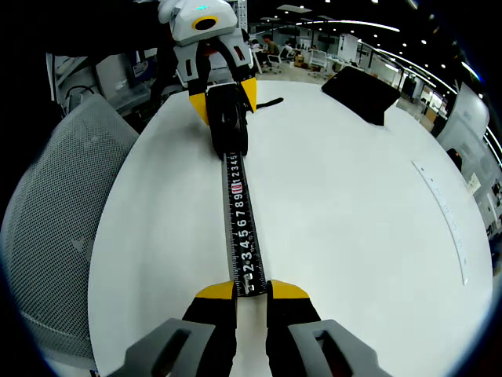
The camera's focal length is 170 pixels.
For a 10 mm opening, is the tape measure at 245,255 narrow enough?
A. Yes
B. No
B
